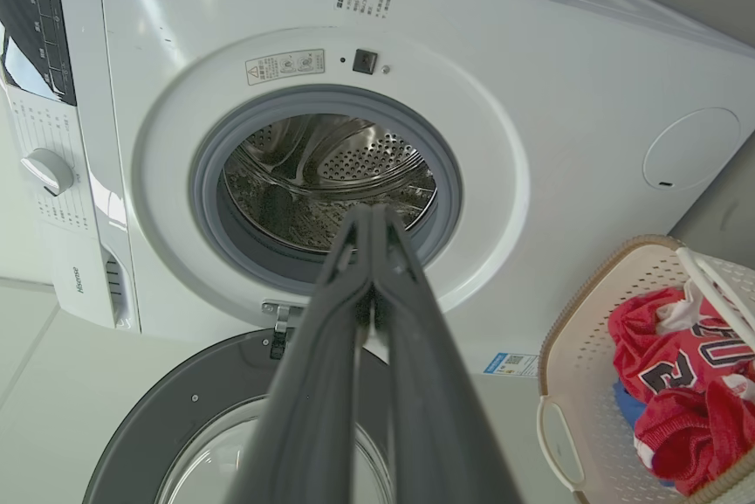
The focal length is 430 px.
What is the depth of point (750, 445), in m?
0.368
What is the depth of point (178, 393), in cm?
57.0
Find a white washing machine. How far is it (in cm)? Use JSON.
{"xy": [282, 58], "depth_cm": 43.2}
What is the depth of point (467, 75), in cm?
43.3
